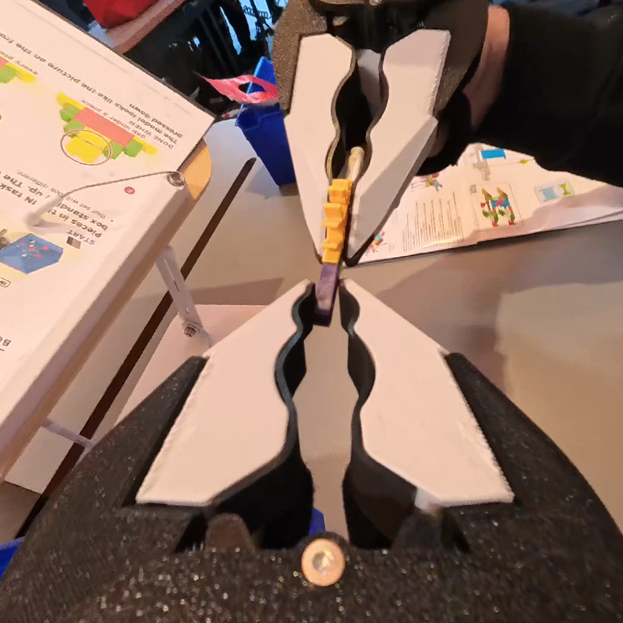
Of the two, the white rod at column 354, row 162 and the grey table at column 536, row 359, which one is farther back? the grey table
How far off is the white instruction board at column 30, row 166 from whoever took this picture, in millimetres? 253 mm
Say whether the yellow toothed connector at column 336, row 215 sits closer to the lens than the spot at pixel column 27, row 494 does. yes
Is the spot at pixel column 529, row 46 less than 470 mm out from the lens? yes
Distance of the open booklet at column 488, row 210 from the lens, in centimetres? 38.2 cm
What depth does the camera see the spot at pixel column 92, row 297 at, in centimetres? 21.8 cm
